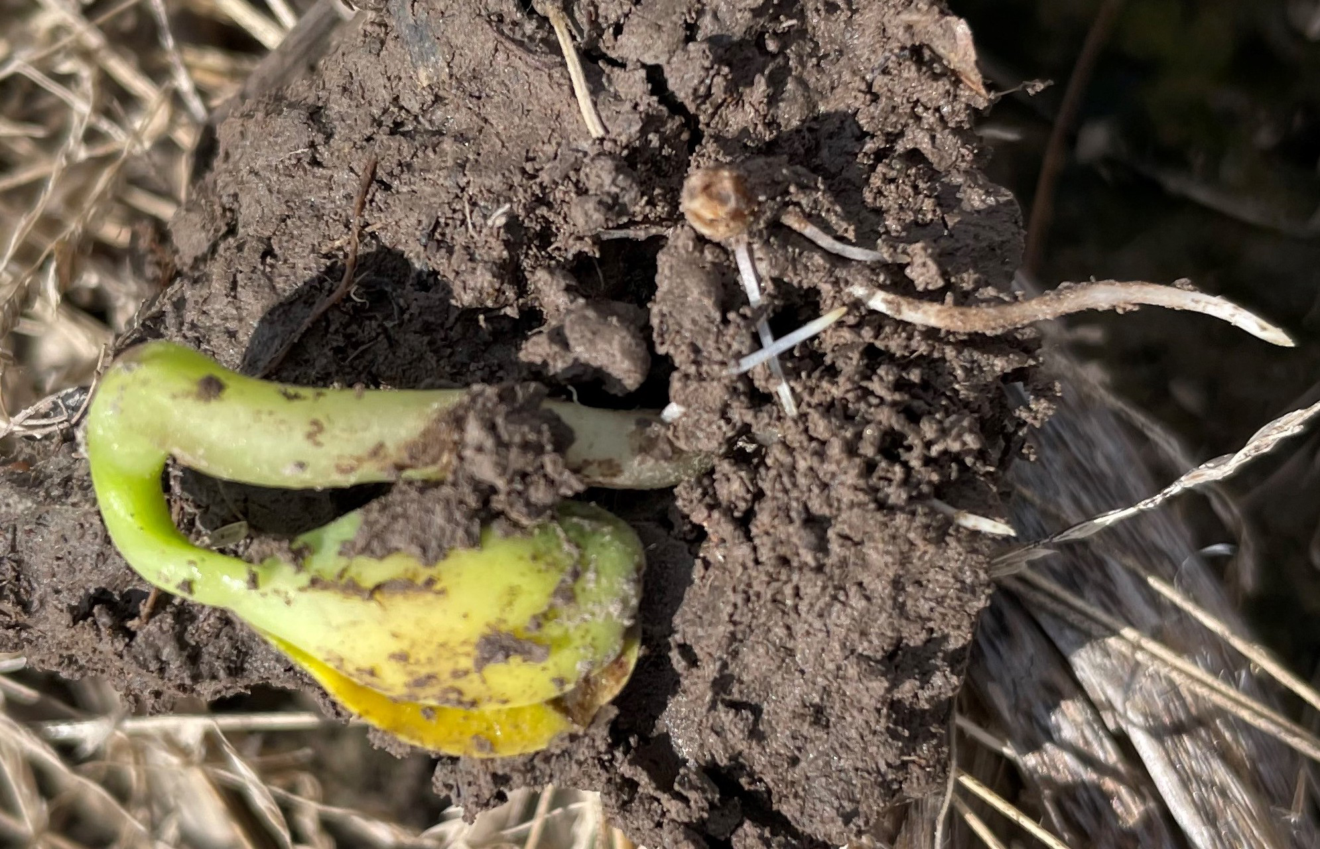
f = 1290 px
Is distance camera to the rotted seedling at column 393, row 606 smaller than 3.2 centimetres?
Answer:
No
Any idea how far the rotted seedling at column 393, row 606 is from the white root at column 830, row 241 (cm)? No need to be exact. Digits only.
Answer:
2
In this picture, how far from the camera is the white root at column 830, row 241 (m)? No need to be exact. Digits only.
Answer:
0.05
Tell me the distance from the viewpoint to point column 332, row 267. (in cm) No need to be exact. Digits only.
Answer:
6
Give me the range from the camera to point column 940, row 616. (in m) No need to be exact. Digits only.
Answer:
0.05
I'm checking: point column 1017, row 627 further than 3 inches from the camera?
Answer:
No
